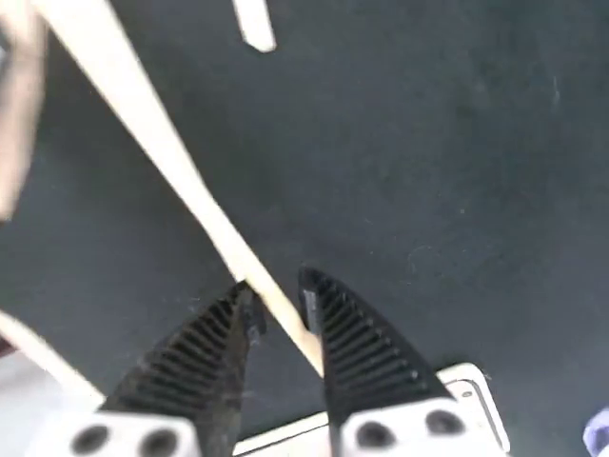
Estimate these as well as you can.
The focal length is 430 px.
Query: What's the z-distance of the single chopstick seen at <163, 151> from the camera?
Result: 0.143 m
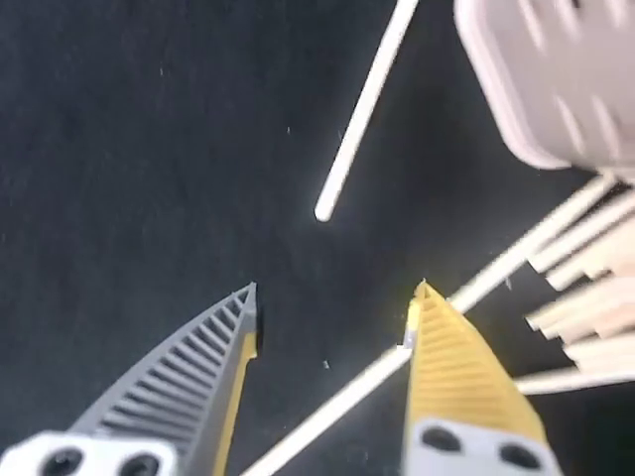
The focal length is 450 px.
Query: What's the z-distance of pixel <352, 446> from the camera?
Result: 0.189 m
